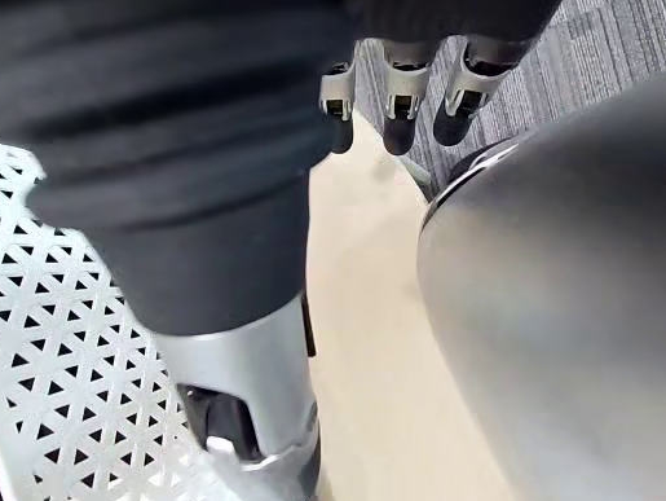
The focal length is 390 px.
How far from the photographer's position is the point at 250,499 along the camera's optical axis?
0.081m

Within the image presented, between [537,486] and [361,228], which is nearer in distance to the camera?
[537,486]

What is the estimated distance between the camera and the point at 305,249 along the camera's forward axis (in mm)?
70

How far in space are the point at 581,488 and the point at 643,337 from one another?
61 mm

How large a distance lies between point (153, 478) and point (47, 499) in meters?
0.040

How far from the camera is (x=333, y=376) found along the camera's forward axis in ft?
0.724

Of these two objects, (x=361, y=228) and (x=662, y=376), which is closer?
(x=662, y=376)

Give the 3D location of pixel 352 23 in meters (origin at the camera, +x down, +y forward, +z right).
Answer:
(-0.036, 0.060, 0.003)

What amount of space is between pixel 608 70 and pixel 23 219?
676 mm

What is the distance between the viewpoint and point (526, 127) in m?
0.575

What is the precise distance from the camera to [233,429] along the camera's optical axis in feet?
0.233

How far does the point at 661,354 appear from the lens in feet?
0.244

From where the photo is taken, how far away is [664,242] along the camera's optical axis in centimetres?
7.1

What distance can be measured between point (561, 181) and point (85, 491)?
0.631ft

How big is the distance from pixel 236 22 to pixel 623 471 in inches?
4.91

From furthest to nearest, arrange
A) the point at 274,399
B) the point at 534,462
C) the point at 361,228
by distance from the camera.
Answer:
the point at 361,228 → the point at 534,462 → the point at 274,399

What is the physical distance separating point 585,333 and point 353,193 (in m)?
0.146

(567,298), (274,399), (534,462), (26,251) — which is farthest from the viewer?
(26,251)

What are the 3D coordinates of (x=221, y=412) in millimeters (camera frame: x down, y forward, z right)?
(28, 70, -19)

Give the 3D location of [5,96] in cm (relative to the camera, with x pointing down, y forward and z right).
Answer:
(-1.9, 4.9, -4.1)

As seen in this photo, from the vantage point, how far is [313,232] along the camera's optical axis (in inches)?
8.95

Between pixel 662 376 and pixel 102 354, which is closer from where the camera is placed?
pixel 662 376

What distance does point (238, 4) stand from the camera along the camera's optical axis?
4.6 centimetres
